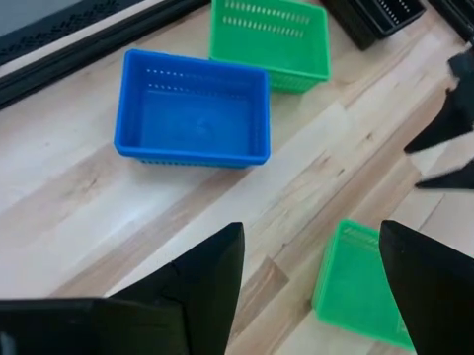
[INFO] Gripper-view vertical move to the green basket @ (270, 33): Up.
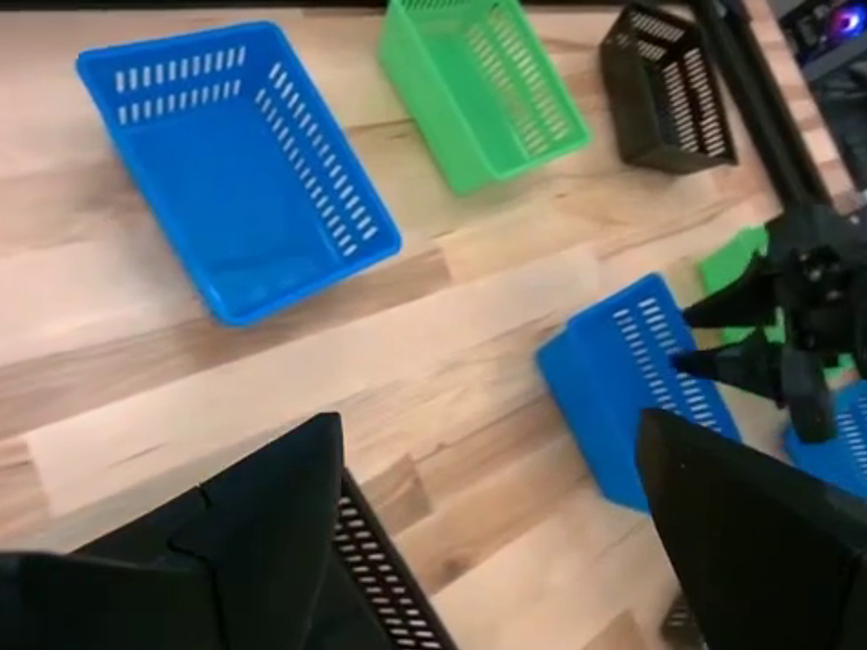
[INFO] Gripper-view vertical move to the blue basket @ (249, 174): Up.
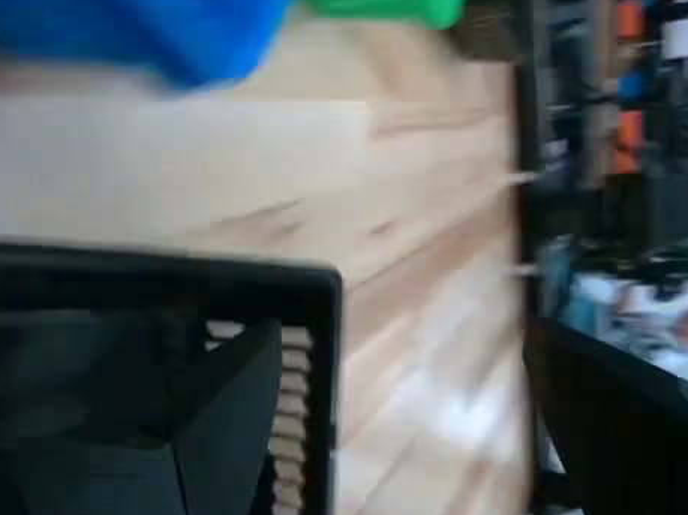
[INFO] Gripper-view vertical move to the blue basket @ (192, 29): Up.
